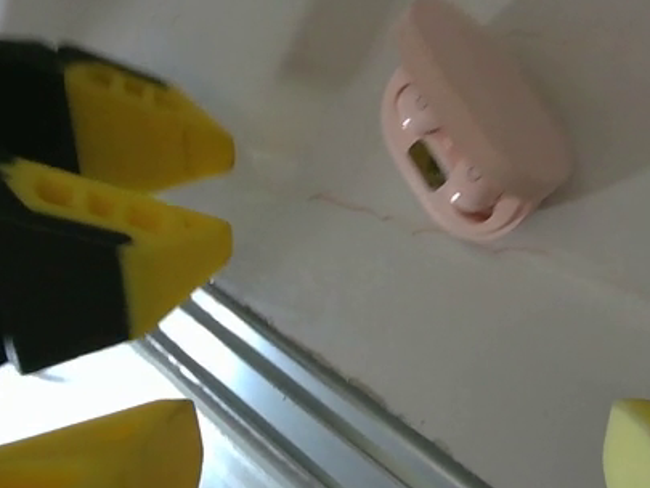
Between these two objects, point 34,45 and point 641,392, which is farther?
point 34,45

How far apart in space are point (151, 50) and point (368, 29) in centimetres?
12.8

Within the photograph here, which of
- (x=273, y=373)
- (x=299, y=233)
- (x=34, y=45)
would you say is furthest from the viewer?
(x=273, y=373)

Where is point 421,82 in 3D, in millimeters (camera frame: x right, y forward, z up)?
(22, 143, 37)

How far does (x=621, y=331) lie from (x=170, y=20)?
0.740ft

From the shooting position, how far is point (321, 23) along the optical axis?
0.740 feet

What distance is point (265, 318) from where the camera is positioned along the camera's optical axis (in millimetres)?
280

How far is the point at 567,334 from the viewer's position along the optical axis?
0.609ft

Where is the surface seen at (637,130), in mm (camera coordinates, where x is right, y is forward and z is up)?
(84, 159, 30)

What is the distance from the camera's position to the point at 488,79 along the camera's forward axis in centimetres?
14.2

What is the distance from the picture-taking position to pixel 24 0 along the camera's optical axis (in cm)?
36.8

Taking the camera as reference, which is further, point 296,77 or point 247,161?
point 247,161

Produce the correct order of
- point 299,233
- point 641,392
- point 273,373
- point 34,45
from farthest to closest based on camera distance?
point 273,373, point 299,233, point 34,45, point 641,392

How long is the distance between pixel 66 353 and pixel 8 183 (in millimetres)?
50

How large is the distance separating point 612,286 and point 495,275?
37 millimetres

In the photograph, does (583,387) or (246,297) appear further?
(246,297)

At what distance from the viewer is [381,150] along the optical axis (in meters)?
0.22

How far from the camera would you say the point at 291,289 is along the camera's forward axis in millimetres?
265

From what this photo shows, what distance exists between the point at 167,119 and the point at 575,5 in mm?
145

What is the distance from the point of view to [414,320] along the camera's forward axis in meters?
0.22

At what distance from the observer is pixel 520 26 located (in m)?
0.17

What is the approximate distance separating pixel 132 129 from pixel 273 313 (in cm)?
9.5

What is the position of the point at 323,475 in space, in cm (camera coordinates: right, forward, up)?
(0.0, 27.7, -9.9)
